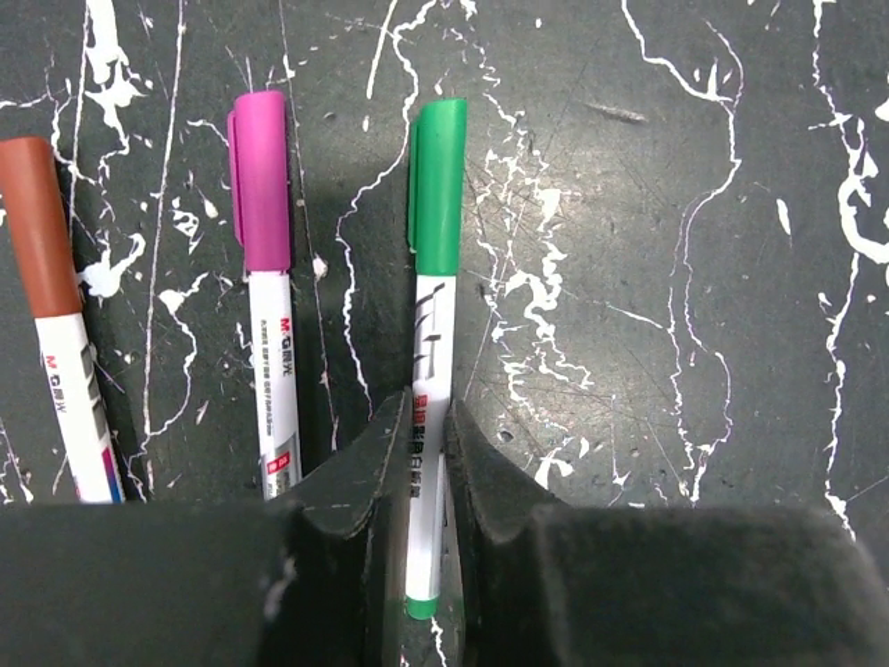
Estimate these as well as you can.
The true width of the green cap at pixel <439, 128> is 1.3 cm.
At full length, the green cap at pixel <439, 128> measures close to 4.3 cm.
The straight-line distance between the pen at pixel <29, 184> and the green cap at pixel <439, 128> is 9.8 cm.
